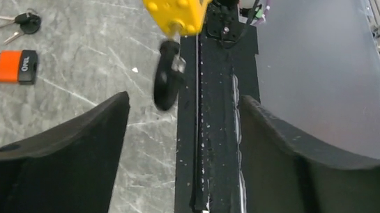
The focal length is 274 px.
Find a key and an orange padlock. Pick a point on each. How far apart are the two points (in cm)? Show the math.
Key: pixel (166, 82), depth: about 12.3 cm
Orange padlock: pixel (17, 65), depth: about 34.9 cm
Offset in the image plane: about 21.7 cm
Depth offset = 34.9 - 12.3 = 22.6 cm
Straight-line distance = sqrt(offset in the image plane^2 + depth offset^2) = sqrt(21.7^2 + 22.6^2) = 31.3 cm
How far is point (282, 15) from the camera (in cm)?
61.3
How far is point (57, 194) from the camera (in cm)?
7.4
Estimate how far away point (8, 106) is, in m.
0.35
